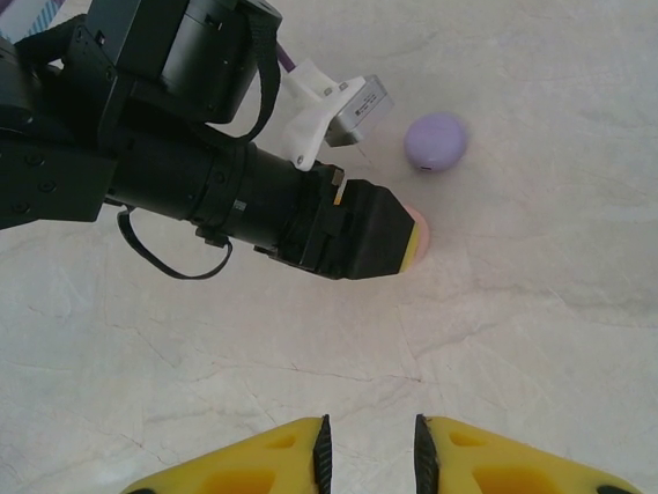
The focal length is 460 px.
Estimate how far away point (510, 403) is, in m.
0.31
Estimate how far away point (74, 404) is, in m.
0.40
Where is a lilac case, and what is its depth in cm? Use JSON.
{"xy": [435, 140], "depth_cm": 37.0}
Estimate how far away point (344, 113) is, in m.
0.28
